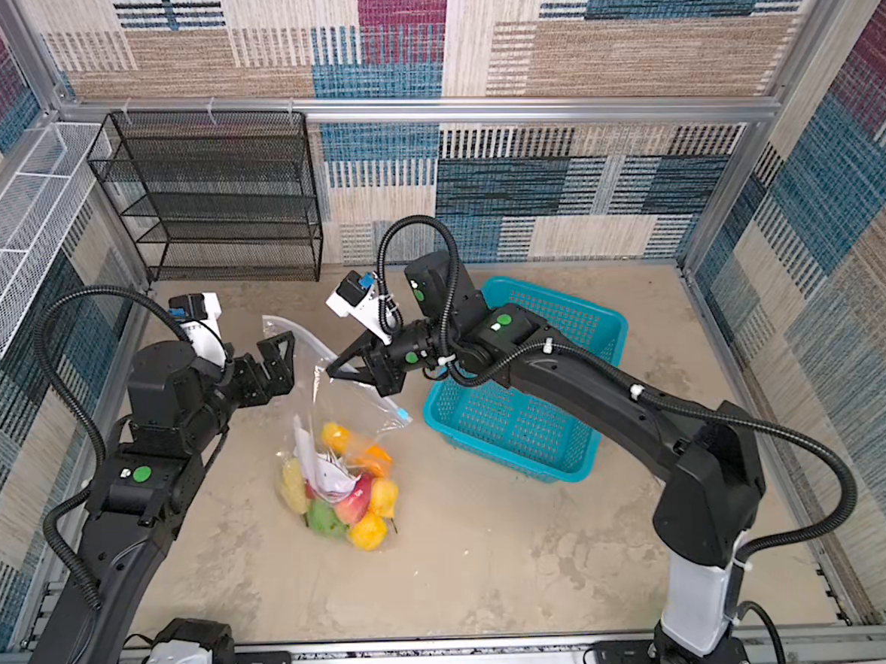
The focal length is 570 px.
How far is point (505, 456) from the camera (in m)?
0.838
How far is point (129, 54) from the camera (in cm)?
89.2
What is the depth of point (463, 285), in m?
0.632
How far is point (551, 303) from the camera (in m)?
1.049
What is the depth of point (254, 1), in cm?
83.5
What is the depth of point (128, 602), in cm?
46.6
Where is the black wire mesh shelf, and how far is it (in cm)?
(189, 187), 110.3 cm
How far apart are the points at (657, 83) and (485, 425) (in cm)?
64.7
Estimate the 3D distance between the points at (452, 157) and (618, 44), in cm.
32.4
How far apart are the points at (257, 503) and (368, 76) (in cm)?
71.4
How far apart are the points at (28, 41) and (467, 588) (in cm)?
103.5
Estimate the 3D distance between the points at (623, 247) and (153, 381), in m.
1.043
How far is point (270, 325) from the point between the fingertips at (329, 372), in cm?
11.9
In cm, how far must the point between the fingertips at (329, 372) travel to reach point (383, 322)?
12.2
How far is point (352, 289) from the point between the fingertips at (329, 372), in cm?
13.7
